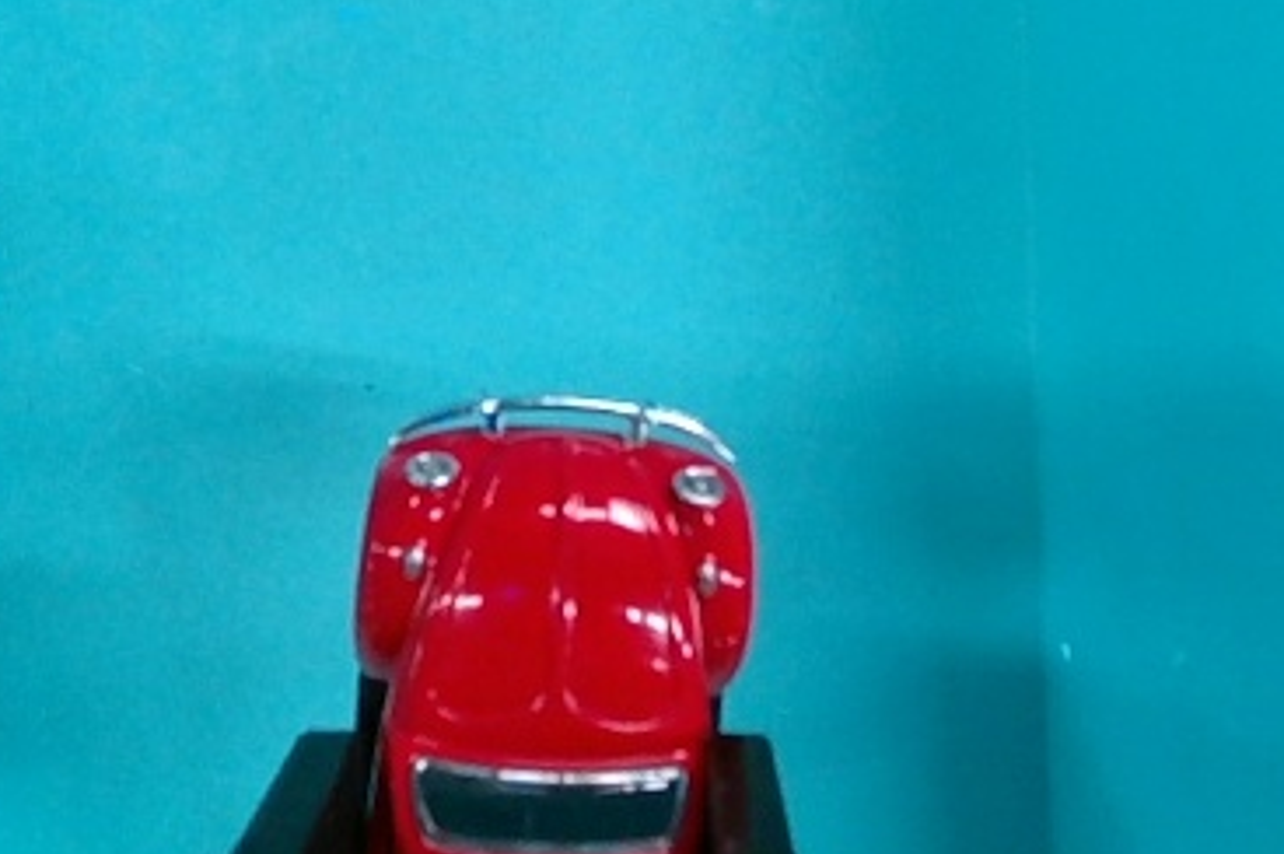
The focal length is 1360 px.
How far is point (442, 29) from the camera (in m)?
0.23
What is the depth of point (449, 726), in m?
0.14
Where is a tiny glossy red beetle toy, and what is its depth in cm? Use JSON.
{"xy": [554, 603], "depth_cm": 14.1}
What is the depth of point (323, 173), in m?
0.23
